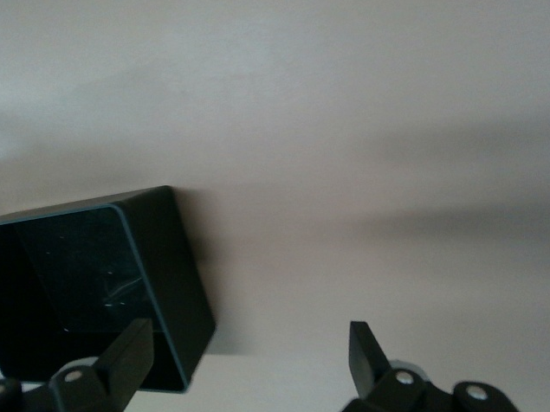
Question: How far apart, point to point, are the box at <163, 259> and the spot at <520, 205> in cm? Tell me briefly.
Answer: About 37.4 centimeters apart.

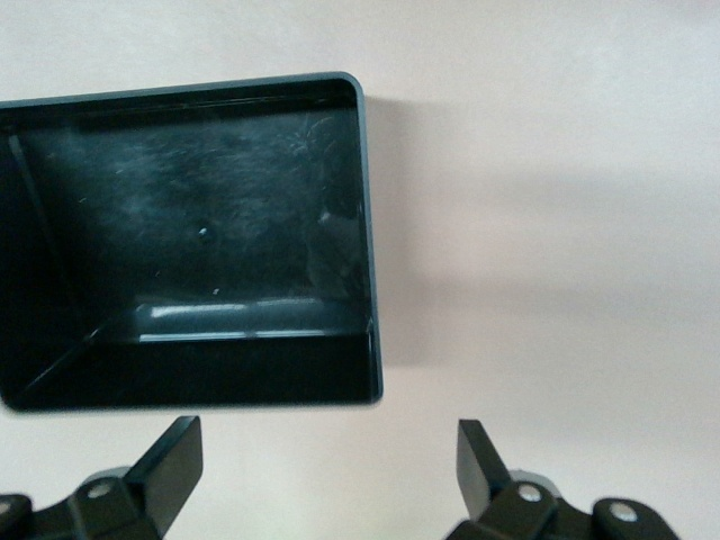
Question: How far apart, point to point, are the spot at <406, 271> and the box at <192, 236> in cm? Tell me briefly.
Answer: About 20.3 centimeters apart.

